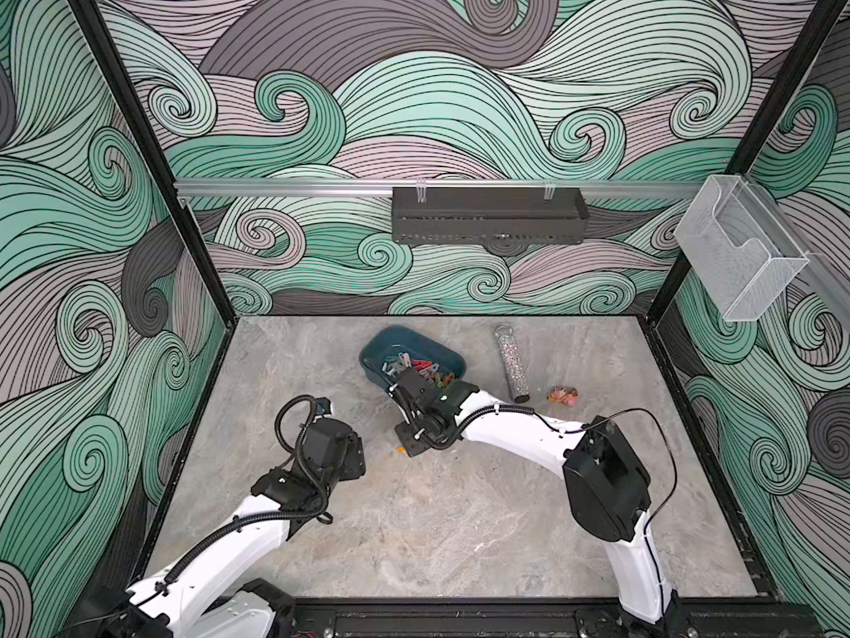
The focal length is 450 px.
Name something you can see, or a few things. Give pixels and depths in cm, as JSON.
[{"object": "rhinestone silver microphone", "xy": [504, 332], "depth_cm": 114.4}, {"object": "teal storage box", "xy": [380, 343], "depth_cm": 110.4}, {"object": "pink strawberry bear toy", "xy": [568, 395], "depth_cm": 102.3}]
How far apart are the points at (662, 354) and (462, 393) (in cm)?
81.7
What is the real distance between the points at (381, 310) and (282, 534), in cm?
77.9
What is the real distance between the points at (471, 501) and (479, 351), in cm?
40.1
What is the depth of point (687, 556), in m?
0.834
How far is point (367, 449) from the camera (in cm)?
97.1
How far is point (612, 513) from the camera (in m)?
0.511
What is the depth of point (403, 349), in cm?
113.4
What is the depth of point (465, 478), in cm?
93.9
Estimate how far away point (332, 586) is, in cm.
80.3
